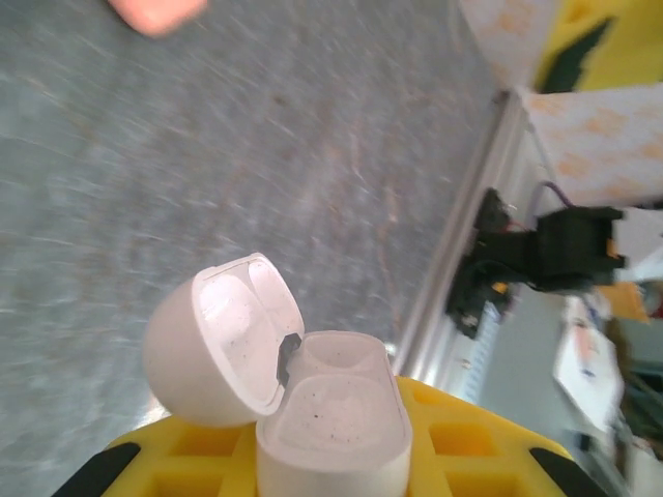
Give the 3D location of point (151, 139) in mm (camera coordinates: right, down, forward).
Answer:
(-102, -65, 237)

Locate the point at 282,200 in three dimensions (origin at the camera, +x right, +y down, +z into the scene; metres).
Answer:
(-0.033, -0.036, 0.301)

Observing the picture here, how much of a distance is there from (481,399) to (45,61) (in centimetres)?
51.9

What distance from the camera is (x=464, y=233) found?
49.0cm

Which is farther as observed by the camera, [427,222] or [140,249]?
[427,222]

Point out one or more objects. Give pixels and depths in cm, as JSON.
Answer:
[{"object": "lid", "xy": [223, 342], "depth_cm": 6.4}, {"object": "charging case", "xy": [329, 425], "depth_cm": 6.1}]

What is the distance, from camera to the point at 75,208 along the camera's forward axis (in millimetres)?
207

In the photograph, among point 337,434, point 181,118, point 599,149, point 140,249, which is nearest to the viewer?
point 337,434

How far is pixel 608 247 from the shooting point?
15.02 inches

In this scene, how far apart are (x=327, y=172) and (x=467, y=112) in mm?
282

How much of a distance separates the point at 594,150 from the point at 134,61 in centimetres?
70.0

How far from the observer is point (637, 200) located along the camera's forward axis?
0.703 m

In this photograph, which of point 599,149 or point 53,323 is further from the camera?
point 599,149

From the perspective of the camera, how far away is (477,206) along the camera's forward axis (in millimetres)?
517

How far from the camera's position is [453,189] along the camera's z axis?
1.571ft

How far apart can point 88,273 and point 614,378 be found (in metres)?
0.937

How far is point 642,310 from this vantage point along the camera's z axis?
2.538ft

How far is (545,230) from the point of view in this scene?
1.388ft
